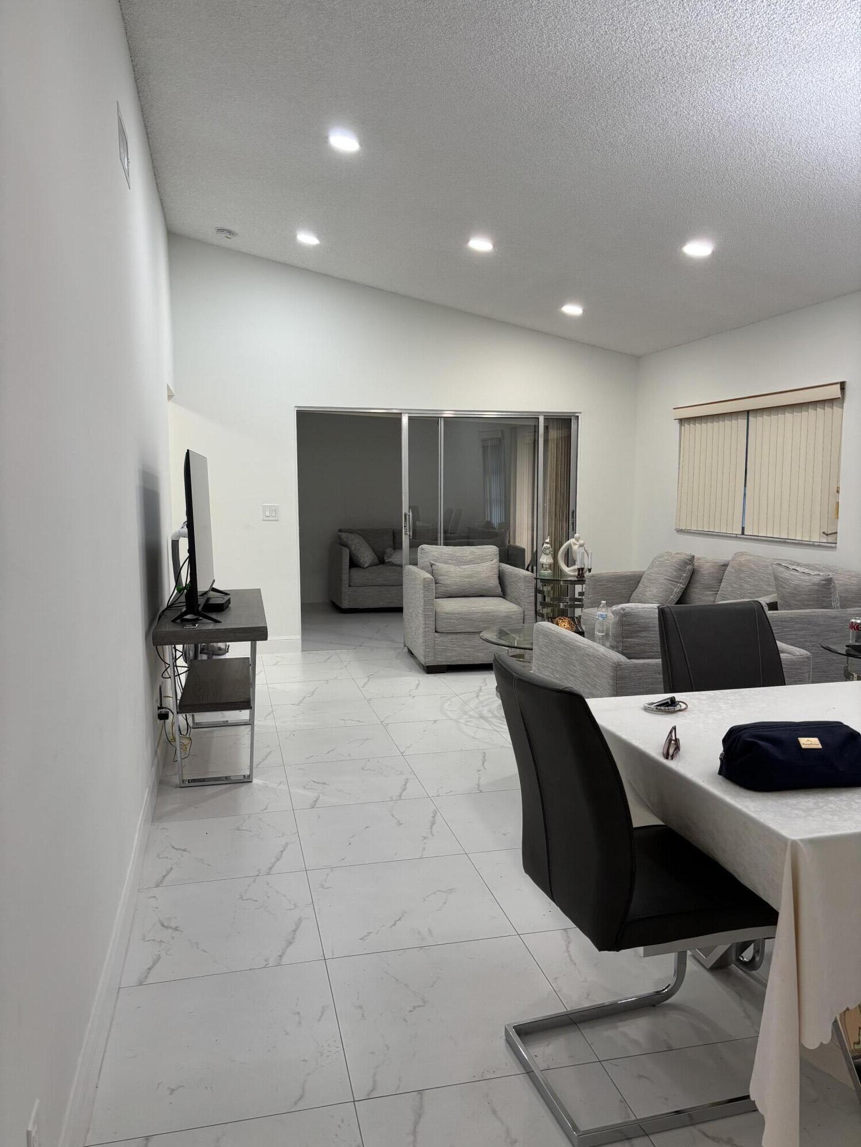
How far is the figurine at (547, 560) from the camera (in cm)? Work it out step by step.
Edges: (546, 537), (545, 578)
Actual size ≈ 33.4 cm
Apparent size = √((546 - 545)² + (578 - 537)²) = 41 px
Focal length ≈ 860 px
Depth = focal length × actual size / apparent size = 860 × 33.4 / 41 = 700.6 cm
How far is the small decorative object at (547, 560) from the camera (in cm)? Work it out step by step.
Edges: (546, 537), (546, 577)
Actual size ≈ 33.1 cm
Apparent size = 577 - 537 = 40 px
Depth = focal length × actual size / apparent size = 860 × 33.1 / 40 = 711.6 cm
